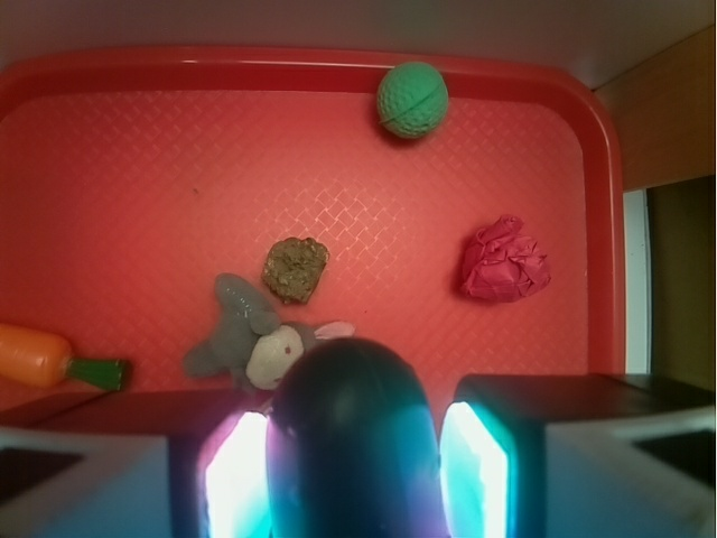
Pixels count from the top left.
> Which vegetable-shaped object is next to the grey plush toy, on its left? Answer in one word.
Carrot
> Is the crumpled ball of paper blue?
No, it's pinkish red.
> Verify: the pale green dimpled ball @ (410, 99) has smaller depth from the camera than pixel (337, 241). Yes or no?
yes
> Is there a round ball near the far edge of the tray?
Yes, there is a ball near the far edge of the tray.
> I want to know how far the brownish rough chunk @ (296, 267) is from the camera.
approximately 190 mm
